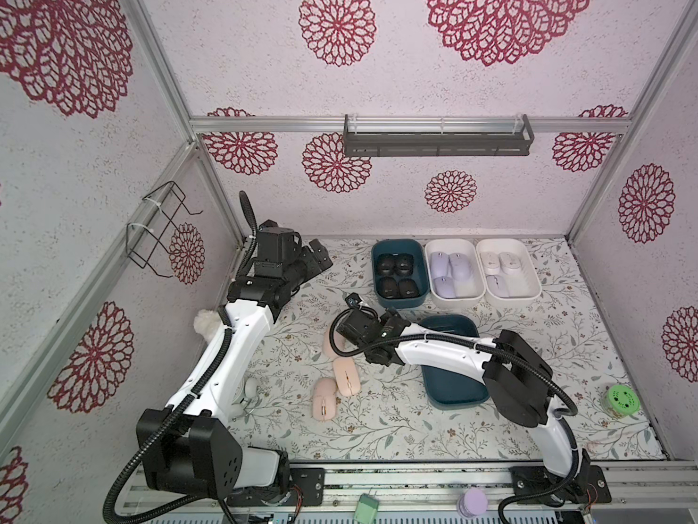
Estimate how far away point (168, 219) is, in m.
0.824
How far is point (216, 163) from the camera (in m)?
1.045
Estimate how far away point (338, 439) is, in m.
0.826
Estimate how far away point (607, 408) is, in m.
0.845
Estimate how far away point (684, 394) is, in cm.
81.5
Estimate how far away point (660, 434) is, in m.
0.874
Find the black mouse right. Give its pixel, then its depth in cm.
(383, 263), 113.0 cm
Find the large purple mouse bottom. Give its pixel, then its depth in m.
(461, 265), 1.121 m
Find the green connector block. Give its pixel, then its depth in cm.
(367, 506), 71.1 cm
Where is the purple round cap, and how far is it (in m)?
(472, 502), 0.658 m
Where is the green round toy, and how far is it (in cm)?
(621, 400), 83.0 cm
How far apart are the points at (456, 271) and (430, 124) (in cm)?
44.9
